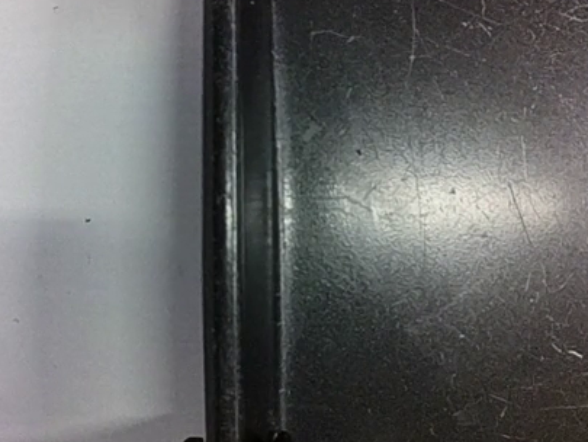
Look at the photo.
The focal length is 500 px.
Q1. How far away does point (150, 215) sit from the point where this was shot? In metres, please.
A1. 0.113

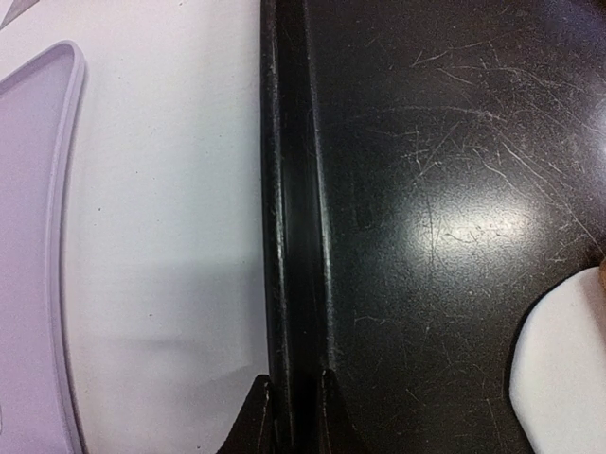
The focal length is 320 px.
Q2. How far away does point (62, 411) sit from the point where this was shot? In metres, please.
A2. 0.117

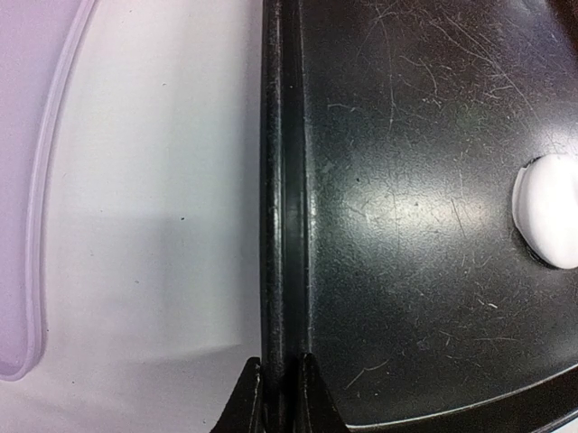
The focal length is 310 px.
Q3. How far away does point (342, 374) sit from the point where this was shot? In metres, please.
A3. 0.104

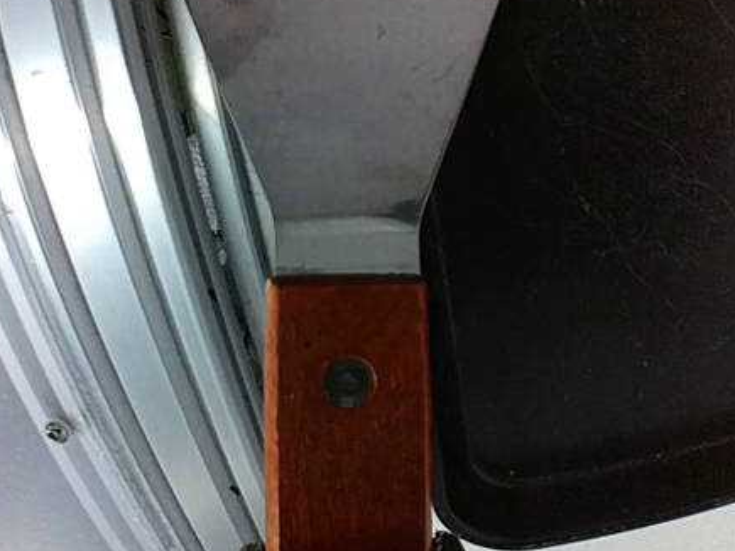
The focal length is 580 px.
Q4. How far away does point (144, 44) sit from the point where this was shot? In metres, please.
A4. 0.148

